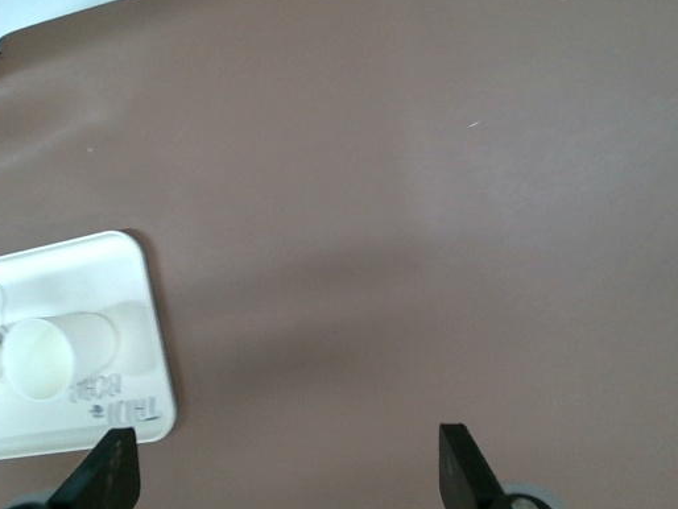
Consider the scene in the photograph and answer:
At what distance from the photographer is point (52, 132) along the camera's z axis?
1.715ft

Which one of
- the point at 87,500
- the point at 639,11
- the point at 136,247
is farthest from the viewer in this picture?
the point at 136,247

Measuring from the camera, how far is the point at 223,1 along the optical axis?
0.479 metres

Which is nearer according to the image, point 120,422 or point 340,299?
point 340,299

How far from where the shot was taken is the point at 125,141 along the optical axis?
1.667ft

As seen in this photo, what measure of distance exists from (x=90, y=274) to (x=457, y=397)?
387mm

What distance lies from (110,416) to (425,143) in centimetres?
42.5

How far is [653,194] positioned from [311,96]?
0.992 feet

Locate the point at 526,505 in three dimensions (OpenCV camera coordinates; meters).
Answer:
(0.038, 0.051, 0.104)

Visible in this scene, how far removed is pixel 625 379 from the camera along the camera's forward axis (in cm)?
43.6

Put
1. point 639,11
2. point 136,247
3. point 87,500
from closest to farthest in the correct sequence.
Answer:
1. point 87,500
2. point 639,11
3. point 136,247

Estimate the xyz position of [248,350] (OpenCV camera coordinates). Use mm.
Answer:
(-89, 94, 499)

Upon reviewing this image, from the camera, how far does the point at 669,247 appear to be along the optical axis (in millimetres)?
423

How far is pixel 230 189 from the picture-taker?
1.612ft

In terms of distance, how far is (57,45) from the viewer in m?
0.514

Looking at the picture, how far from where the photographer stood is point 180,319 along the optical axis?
20.12 inches

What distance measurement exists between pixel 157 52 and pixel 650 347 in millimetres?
524

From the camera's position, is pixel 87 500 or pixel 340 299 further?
pixel 340 299

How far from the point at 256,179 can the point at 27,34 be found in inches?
11.76

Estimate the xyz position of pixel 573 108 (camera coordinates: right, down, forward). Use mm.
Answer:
(196, -122, 429)

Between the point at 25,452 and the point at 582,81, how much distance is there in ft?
2.196

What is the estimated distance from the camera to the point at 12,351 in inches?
18.25

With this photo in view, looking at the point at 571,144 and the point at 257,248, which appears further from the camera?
the point at 257,248
